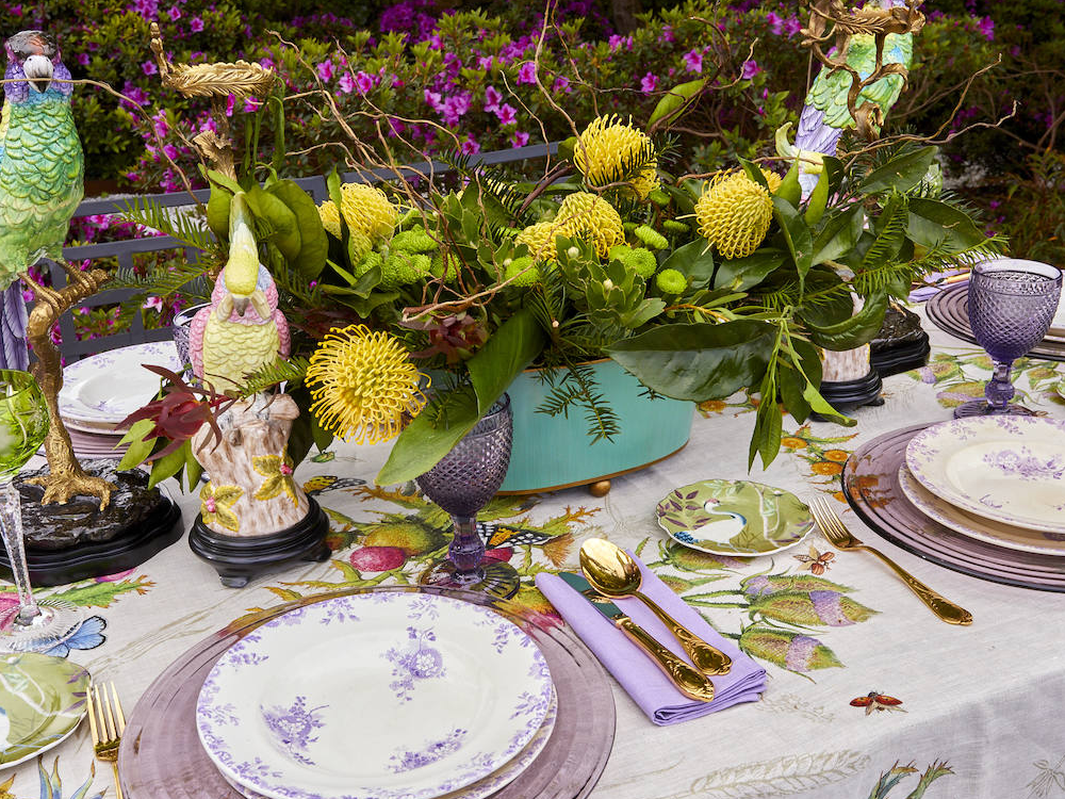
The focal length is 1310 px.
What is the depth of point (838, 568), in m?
1.07
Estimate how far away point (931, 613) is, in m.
1.00
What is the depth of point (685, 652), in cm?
94.5
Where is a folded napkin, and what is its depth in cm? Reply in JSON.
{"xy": [640, 664], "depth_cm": 93.4}
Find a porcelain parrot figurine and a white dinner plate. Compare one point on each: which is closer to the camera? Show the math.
Porcelain parrot figurine: pixel (14, 200), depth ≈ 101.7 cm
White dinner plate: pixel (372, 702), depth ≈ 90.1 cm
Depths: 90.1 < 101.7
Closer: white dinner plate
